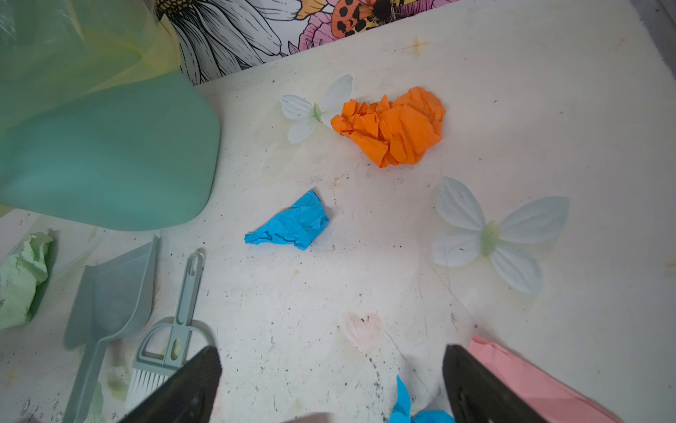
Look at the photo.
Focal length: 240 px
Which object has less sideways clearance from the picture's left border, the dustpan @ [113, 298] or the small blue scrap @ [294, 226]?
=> the dustpan
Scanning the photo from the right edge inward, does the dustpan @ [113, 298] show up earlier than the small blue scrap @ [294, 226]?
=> no
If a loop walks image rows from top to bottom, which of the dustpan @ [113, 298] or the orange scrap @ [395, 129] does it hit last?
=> the dustpan
